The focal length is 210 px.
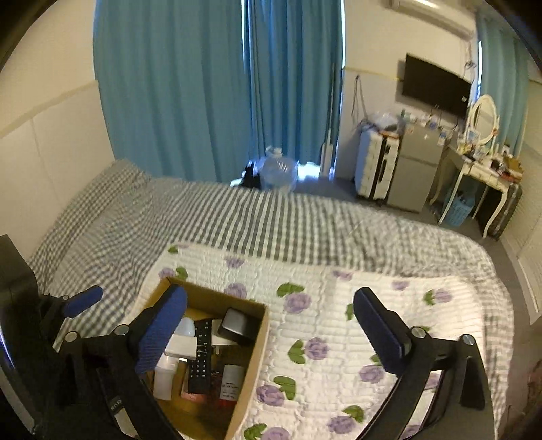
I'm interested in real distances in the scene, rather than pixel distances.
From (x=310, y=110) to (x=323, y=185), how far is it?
0.781m

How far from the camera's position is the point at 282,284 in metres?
0.391

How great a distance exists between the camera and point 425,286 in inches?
14.10

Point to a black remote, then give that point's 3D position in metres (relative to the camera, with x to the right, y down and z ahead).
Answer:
(202, 355), at (-0.112, 0.210, 0.282)

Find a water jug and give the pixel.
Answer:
(279, 171)

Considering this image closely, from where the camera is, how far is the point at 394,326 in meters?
0.068

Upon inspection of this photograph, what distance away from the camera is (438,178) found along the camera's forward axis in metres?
1.544

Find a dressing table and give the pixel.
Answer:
(481, 162)

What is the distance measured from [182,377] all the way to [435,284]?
545mm

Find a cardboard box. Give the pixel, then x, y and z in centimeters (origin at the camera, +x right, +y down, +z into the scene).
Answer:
(252, 359), at (-2.2, 16.3, 22.1)

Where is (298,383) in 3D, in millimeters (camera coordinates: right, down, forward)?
(45, 256, 271)

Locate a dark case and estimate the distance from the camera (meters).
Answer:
[237, 327], 0.290 meters

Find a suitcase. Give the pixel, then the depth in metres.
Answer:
(376,172), 1.538 metres

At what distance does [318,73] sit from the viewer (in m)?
1.542

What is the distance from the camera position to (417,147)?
1280 mm

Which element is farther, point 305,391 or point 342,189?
point 342,189

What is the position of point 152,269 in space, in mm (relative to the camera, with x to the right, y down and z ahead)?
(-267, 96, 413)

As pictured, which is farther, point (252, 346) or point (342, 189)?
point (342, 189)

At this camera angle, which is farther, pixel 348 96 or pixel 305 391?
pixel 348 96

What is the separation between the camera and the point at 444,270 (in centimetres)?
37.5

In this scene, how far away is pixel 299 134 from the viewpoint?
201.2 cm

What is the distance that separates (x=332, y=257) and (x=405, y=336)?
366 mm

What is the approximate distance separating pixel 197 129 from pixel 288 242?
1.207 meters
